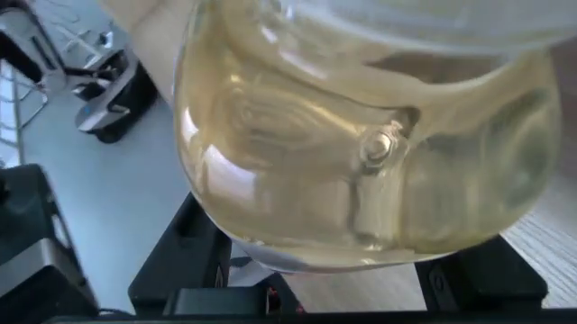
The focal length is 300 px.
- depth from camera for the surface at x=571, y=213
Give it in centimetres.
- approx. 25.5 cm
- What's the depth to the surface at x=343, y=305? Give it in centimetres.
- approx. 29.4 cm
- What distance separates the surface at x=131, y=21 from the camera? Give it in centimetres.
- approx. 77.9 cm
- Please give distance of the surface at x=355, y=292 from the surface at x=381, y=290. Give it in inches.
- approx. 1.0 in
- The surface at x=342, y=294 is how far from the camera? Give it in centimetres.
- approx. 29.3 cm
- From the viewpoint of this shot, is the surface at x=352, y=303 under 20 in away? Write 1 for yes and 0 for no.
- 1
